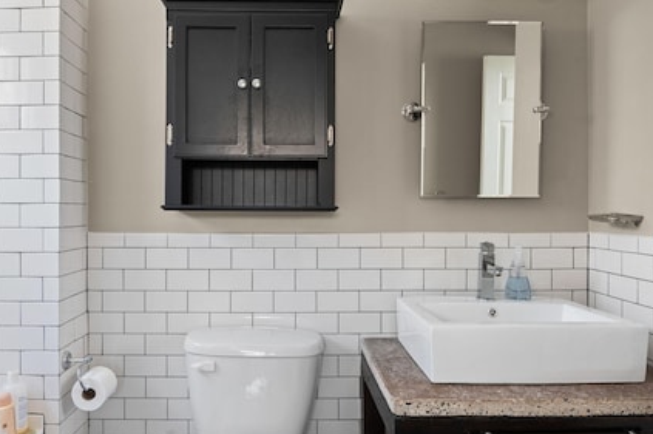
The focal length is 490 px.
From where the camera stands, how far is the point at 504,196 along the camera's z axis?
1951mm

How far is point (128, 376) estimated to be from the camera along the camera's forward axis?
1.87 metres

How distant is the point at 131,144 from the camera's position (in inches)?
74.5

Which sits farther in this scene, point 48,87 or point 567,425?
point 48,87

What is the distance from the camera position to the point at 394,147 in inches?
77.3

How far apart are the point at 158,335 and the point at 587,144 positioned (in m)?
1.84

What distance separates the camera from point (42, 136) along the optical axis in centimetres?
165

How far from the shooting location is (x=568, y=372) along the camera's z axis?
144 centimetres

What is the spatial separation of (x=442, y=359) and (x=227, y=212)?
3.16ft

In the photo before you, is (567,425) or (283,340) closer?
(567,425)

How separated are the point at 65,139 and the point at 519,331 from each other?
1.60 metres

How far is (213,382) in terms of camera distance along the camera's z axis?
1.67 meters

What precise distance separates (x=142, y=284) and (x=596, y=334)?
1.53m

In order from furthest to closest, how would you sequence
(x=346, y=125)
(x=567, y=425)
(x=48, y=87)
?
(x=346, y=125)
(x=48, y=87)
(x=567, y=425)

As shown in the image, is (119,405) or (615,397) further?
(119,405)

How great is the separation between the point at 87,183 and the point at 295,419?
1185mm

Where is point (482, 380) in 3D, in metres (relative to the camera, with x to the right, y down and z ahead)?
(0.43, 0.46, 1.42)

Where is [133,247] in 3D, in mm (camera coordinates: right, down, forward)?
(-756, 121, 1880)

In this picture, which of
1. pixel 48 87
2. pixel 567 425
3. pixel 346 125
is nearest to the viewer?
pixel 567 425

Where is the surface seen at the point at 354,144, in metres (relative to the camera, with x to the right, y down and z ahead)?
(0.10, -0.28, 1.96)

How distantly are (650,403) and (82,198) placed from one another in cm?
192

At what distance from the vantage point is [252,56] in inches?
69.8

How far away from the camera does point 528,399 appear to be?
4.38 ft
